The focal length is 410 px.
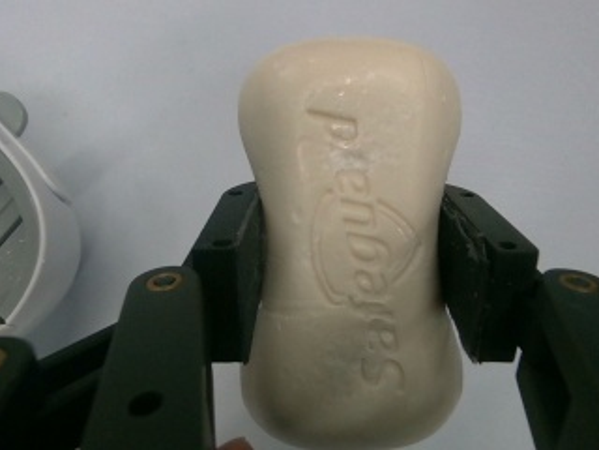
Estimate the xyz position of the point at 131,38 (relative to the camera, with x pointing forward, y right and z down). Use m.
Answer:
(0.216, -0.087, -0.097)

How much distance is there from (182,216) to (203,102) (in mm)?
59

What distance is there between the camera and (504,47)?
212mm

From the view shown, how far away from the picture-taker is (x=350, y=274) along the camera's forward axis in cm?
9.1

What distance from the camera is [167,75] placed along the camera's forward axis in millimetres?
210

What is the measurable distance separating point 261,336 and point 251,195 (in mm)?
34

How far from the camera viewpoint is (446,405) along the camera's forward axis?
0.091 meters

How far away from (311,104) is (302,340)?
5.3cm

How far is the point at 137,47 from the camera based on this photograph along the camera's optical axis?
0.703 ft

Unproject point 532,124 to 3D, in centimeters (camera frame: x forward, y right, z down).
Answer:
(20.3, 12.1, -5.2)

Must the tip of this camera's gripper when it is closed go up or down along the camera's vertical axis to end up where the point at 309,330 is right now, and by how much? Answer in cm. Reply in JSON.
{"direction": "down", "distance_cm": 2.8}

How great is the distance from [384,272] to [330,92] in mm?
42

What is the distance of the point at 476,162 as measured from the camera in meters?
0.199

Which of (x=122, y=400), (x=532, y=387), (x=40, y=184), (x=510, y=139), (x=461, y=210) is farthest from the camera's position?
(x=510, y=139)

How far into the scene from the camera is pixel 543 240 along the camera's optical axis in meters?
0.190

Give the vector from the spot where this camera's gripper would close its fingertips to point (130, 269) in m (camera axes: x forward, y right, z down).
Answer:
(0.081, -0.087, 0.024)

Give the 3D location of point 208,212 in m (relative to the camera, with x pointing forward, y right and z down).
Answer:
(0.193, -0.042, -0.006)

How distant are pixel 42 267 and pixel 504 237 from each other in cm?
14.6

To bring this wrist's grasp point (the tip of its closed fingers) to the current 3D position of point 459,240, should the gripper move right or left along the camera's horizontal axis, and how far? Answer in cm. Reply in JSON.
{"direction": "right", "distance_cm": 2.5}

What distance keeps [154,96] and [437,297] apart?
0.174 m

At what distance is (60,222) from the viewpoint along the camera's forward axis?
0.158m

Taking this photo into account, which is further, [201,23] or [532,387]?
[201,23]

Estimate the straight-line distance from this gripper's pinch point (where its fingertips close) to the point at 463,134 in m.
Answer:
0.126

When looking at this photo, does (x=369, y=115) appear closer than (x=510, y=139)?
Yes

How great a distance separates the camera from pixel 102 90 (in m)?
0.208

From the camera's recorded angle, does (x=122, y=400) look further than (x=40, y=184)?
No

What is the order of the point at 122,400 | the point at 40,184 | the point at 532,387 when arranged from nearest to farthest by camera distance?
the point at 122,400 < the point at 532,387 < the point at 40,184
